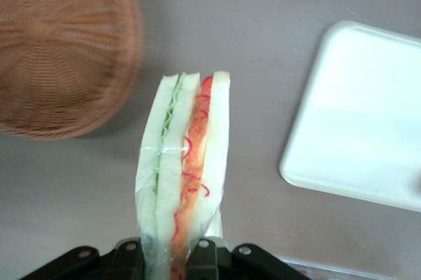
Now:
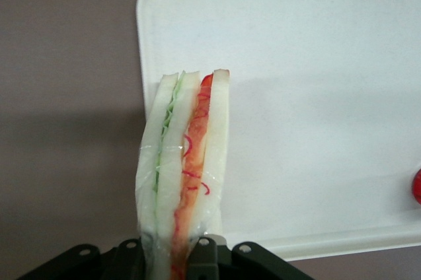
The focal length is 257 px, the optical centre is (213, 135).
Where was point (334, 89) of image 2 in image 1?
[411, 111]
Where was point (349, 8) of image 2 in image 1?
out of view
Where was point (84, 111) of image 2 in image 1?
[275, 83]
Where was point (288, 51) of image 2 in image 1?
[396, 83]
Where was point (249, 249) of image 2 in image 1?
on the gripper
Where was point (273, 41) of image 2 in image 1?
[390, 75]
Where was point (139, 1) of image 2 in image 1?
[330, 34]
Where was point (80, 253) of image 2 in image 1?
on the gripper
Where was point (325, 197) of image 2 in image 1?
[379, 169]
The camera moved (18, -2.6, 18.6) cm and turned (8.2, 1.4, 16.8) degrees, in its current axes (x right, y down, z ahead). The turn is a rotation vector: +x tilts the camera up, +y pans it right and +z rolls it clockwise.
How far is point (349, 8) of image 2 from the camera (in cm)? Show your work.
Same point in image 1: out of view, so can't triangulate
Depth ≈ 22.9 cm
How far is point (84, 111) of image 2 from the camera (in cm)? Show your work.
Same point in image 1: (275, 83)
Lens distortion: small
Without the rotation = (275, 83) rotated by (-8.2, -1.4, -16.8) degrees = (255, 106)
Shift in x = 255 − 84 = 171 px
Pixels from centre = 255 − 213 = 42 px
Depth = (focal length × move right − pixels from centre × move ahead) ÷ shift = (257 × 18 − 42 × 18.6) ÷ 171 = (4626 − 781.2) ÷ 171 = 3844.8 ÷ 171 = 22.5 cm
